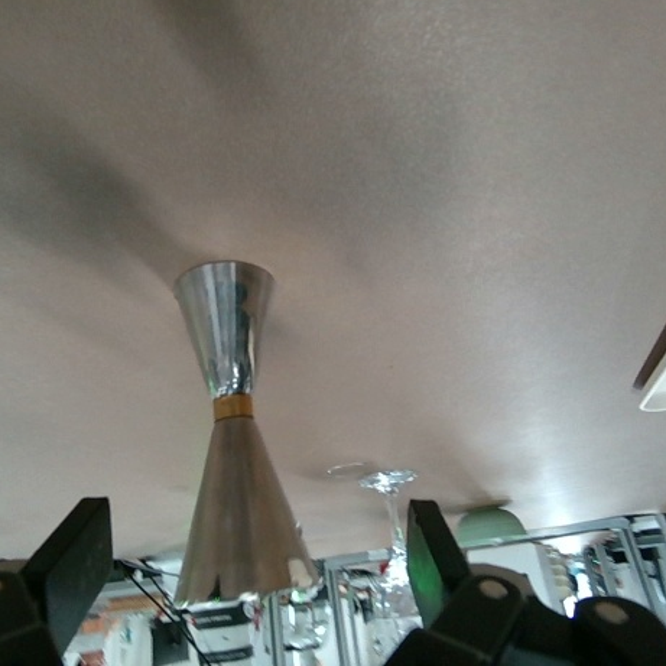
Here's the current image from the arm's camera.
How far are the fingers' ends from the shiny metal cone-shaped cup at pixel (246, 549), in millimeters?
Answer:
9 mm.
